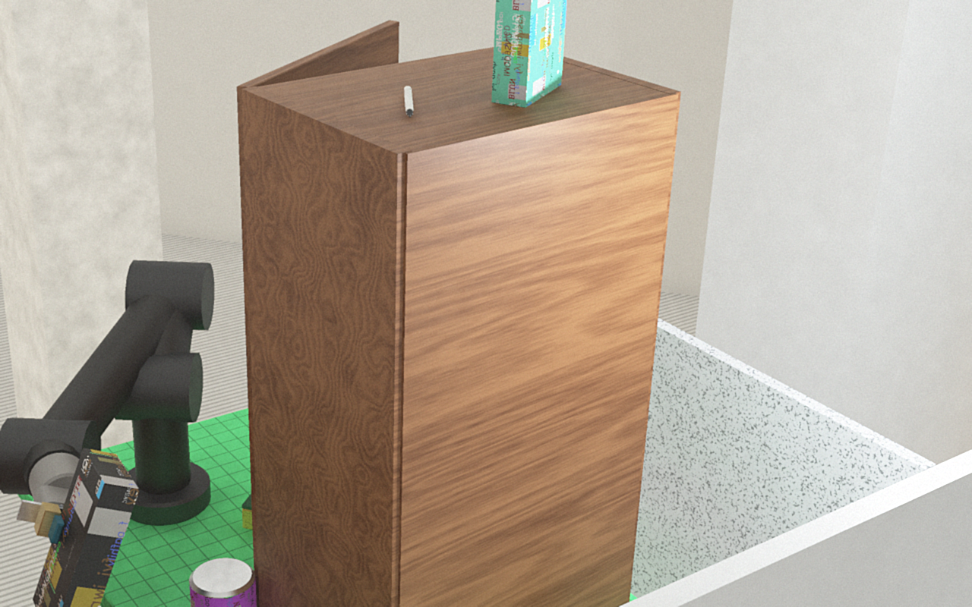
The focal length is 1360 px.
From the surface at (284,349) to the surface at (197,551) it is 0.51 metres.
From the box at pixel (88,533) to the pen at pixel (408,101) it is 0.55 metres.
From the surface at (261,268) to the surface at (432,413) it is 0.24 metres.
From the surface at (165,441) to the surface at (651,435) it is 0.69 metres.
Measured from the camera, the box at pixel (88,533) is 1.39 metres away.
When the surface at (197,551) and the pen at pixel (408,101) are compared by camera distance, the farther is the surface at (197,551).
